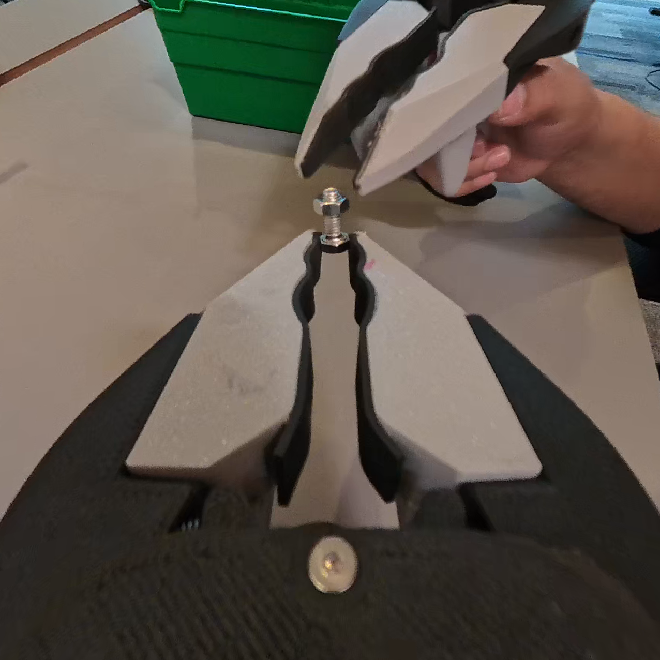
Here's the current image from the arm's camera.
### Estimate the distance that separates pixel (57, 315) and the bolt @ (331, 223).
19.7 cm

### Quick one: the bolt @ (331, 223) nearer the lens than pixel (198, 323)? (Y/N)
N

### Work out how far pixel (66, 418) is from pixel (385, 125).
20.0 cm

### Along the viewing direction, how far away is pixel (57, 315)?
24.5 cm

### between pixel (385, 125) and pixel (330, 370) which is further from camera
Pixel (330, 370)

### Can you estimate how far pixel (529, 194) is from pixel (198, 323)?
32.1 cm

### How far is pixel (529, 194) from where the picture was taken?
32.6 cm

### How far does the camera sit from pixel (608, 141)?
24.4 cm

